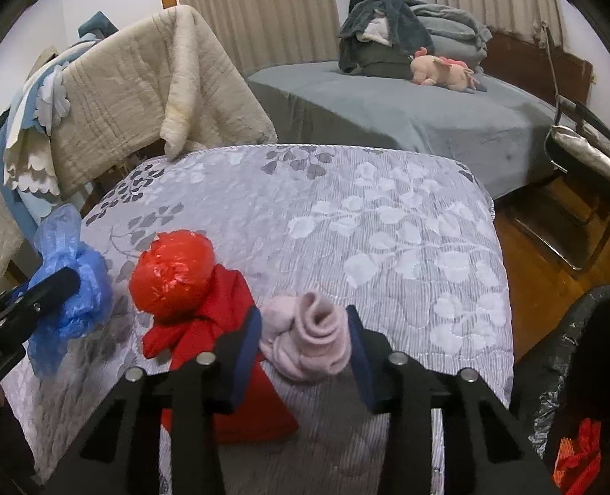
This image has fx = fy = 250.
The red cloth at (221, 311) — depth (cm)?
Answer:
12.6 centimetres
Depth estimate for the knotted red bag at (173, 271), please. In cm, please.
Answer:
11.5 centimetres
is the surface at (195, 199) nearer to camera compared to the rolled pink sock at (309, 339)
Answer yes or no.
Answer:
No
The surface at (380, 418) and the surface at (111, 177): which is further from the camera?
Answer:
The surface at (111, 177)
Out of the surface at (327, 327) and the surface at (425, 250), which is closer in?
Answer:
The surface at (327, 327)
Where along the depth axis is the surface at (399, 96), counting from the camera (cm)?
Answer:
59.3 centimetres
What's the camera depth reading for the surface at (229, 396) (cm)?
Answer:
6.3 centimetres
